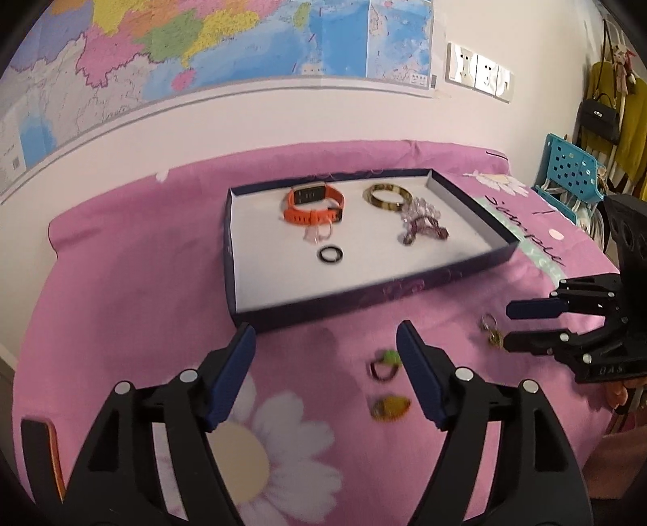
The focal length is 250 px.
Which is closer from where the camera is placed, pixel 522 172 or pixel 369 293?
pixel 369 293

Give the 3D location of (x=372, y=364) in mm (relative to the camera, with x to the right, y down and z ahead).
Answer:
(32, 70, 156)

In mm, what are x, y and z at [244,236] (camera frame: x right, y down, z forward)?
(-85, -26, 252)

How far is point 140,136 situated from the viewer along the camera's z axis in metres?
0.258

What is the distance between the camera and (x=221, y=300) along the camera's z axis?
0.640 ft

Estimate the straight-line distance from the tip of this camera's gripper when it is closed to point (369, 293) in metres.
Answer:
0.059

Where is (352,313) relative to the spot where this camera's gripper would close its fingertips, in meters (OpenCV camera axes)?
(0.022, 0.006, 0.060)

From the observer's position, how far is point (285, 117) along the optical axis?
1.081ft

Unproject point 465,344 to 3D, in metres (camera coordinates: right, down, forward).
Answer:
(0.111, 0.066, 0.167)

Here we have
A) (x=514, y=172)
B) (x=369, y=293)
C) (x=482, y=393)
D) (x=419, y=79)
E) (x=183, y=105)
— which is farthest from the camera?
(x=514, y=172)

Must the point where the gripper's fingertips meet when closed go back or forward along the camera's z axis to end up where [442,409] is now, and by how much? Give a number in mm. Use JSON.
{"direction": "back", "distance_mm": 69}

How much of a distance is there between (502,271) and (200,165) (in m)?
0.425

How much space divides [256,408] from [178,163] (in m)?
0.352

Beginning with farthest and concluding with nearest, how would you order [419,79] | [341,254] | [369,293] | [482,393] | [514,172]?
[514,172], [419,79], [341,254], [369,293], [482,393]

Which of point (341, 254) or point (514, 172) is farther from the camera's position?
point (514, 172)

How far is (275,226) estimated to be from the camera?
0.267 metres

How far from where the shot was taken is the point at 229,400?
0.251ft

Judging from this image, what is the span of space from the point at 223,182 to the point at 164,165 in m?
0.106

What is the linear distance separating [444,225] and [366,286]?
17.9 centimetres

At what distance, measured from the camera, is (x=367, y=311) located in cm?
19.2

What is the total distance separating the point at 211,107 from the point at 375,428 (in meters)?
0.407

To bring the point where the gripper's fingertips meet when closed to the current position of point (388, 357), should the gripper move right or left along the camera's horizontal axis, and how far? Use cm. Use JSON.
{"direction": "right", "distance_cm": 4.3}

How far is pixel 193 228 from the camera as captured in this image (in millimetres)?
270

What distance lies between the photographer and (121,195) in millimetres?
280

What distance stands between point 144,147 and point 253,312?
32.8 centimetres

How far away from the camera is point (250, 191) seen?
288mm

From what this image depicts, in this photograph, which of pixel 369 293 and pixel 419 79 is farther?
pixel 419 79
